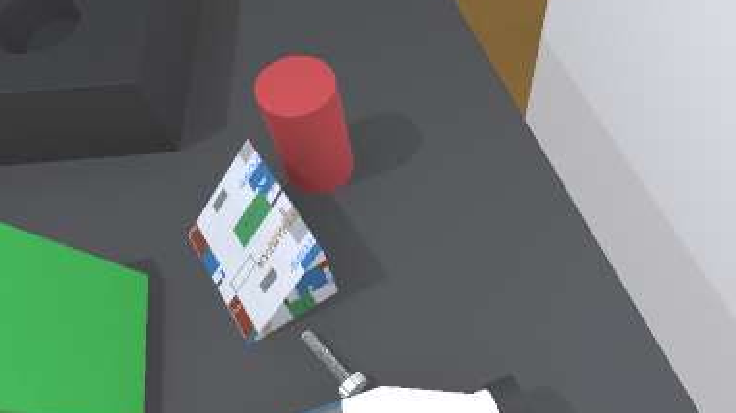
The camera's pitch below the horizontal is 58 degrees.
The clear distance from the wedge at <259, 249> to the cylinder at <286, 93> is 12 mm.
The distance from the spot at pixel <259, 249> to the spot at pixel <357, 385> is 89 mm.
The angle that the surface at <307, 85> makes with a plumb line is 90 degrees.
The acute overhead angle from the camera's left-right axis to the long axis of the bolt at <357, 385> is 49 degrees.
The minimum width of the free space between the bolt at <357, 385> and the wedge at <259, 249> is 14 mm.
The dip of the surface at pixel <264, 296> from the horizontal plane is 43 degrees.
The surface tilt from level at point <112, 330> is 64 degrees.
